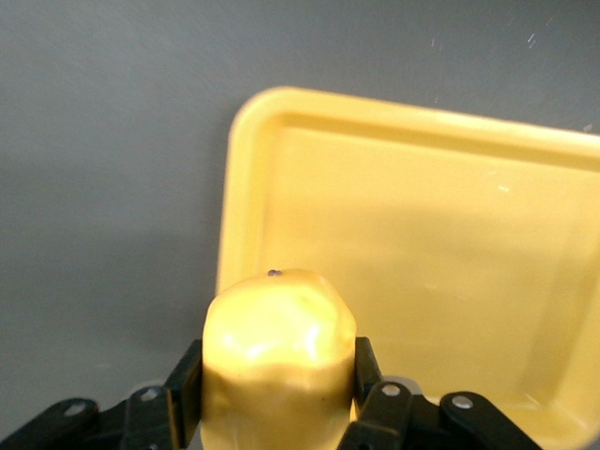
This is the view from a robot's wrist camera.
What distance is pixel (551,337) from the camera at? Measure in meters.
about 0.320 meters
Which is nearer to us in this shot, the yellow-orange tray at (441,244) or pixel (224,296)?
pixel (224,296)
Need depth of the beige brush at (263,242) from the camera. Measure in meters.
I can't spot any beige brush.
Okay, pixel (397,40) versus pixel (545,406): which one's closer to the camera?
pixel (397,40)
